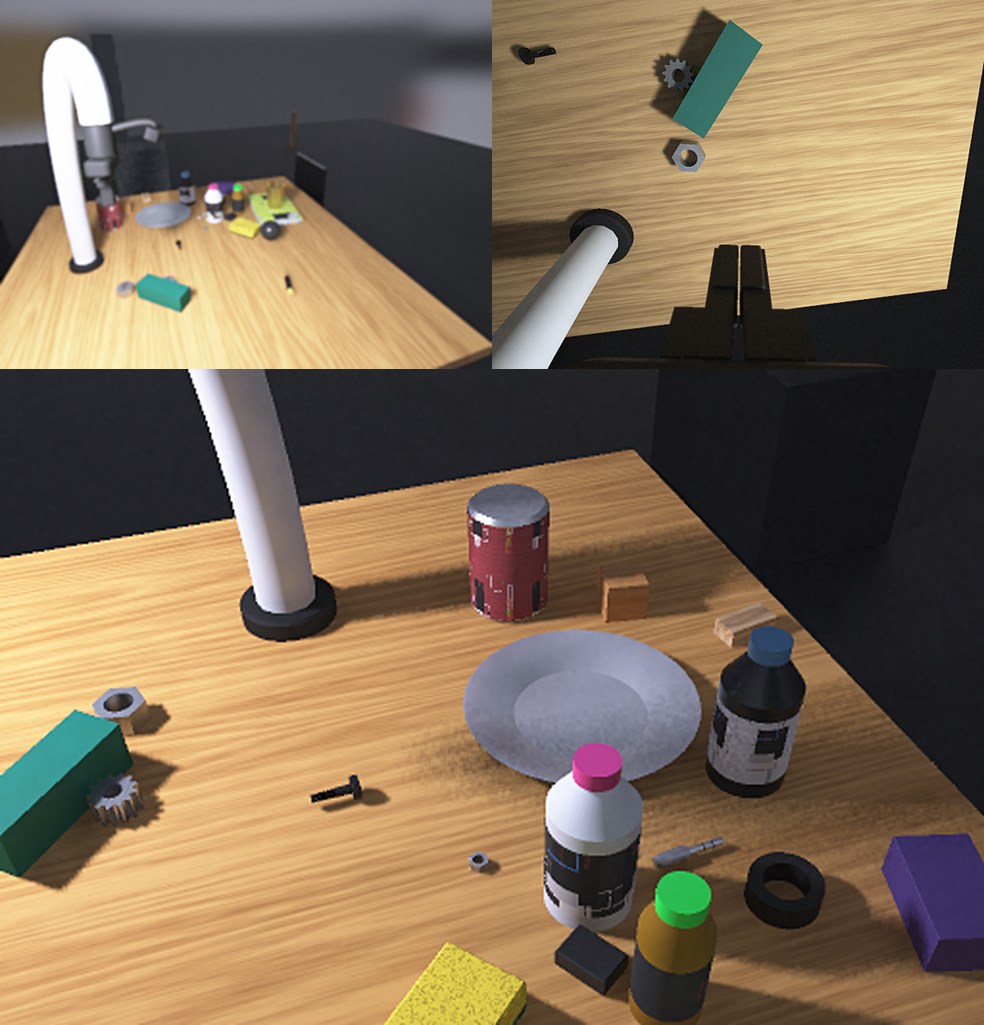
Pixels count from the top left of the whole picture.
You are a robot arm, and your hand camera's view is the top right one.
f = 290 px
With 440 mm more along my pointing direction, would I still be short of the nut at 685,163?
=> No
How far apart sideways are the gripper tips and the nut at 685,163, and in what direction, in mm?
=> 78 mm left
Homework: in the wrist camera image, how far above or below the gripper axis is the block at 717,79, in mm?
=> 87 mm up
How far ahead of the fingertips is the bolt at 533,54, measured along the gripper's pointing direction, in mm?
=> 250 mm
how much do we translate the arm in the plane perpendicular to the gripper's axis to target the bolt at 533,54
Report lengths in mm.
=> 248 mm left, 114 mm up
